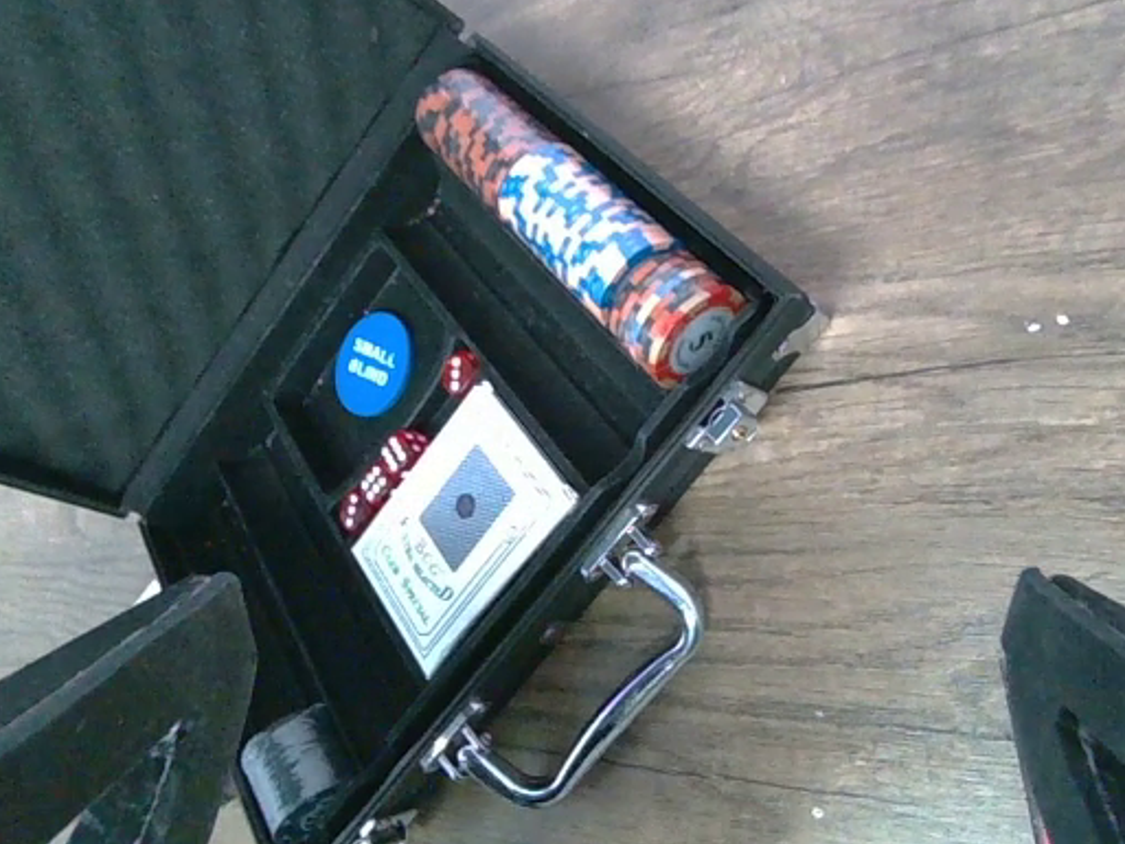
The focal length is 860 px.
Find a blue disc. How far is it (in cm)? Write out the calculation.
Location: (369, 369)
Edge pixels: (373, 314), (373, 415)
Apparent size = 415 - 314 = 101 px
Actual size ~ 4.7 cm
Depth = focal length * actual size / apparent size = 860 * 4.7 / 101 = 40.0 cm
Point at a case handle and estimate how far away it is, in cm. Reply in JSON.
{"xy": [472, 759], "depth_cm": 29.3}
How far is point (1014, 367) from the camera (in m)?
0.252
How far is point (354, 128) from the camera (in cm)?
38.2
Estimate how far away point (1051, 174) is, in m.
0.259
